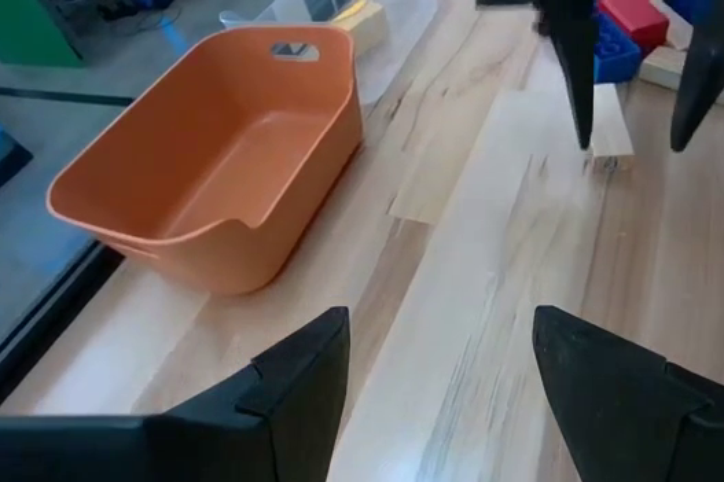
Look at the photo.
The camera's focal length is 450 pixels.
1. If the gripper closed right now aiming at the small blue block at 617,50, on which side of the gripper, from the camera's view, would the small blue block at 617,50 be left behind, right or left?
Right
2. Of the right or left border of the picture, which does the small blue block at 617,50 sit away from?
Left
3. Suppose the orange tub at 198,183 moved straight down the image without any sideways drift. Would it end up in the left half of the frame?
Yes
4. Splitting the image down the middle and listing items per half, on which half's list, left or right, does the orange tub at 198,183 not appear?
Right
